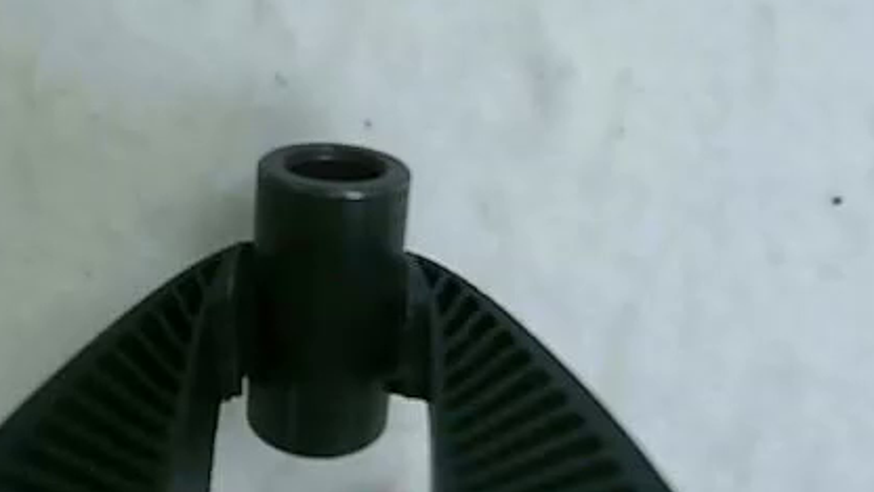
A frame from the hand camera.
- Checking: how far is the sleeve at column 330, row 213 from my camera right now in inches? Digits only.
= 4
